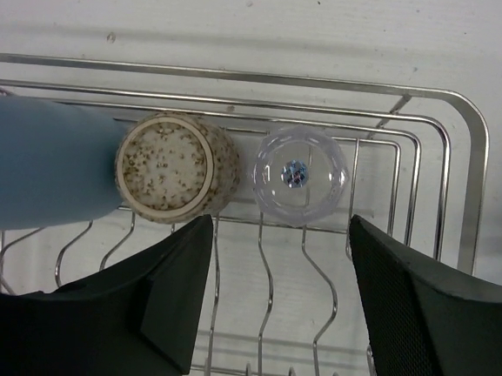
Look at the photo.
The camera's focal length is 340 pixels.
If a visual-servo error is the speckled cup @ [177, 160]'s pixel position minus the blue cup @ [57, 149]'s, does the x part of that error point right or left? Right
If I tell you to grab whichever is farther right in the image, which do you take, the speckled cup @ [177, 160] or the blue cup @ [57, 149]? The speckled cup
